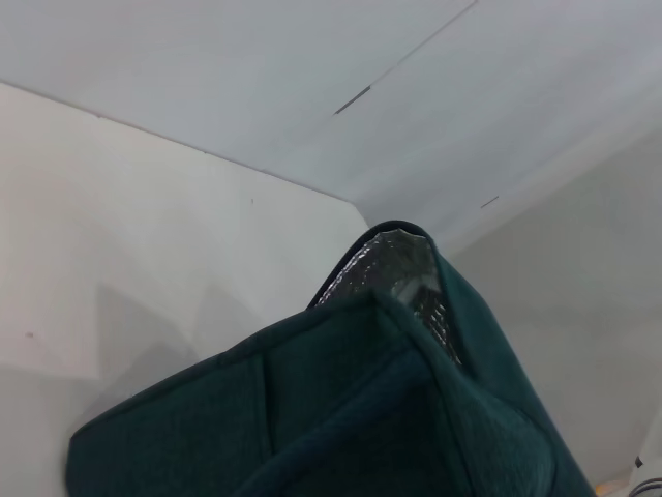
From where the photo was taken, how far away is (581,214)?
1.45m

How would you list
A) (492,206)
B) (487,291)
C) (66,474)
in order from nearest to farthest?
1. (66,474)
2. (492,206)
3. (487,291)

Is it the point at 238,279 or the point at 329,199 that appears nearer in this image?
the point at 238,279

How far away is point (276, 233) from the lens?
64.1 cm

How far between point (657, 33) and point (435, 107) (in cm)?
34.2

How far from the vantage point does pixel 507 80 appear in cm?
74.8

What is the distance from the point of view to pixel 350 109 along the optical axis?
0.64 m

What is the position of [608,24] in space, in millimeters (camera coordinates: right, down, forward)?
(326, -261, 731)

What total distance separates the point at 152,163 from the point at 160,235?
0.08 m

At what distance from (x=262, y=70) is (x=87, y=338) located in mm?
273

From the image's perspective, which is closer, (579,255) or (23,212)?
(23,212)

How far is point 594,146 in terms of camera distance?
49.06 inches

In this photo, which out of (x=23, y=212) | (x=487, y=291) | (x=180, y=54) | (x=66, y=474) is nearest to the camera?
(x=66, y=474)

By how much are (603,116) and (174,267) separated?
2.888 ft

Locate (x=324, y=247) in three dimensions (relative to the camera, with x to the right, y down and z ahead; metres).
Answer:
(-0.001, -0.004, 0.732)

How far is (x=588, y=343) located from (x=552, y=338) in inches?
2.99

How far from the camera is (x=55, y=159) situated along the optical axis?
40.8 cm

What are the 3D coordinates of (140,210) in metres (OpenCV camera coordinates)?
(-0.133, -0.029, 0.456)

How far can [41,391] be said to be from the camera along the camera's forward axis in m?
0.30

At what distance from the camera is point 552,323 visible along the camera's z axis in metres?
1.49

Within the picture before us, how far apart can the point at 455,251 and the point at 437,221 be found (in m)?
0.35

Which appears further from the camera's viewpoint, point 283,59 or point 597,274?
point 597,274

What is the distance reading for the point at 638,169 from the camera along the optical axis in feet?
4.61
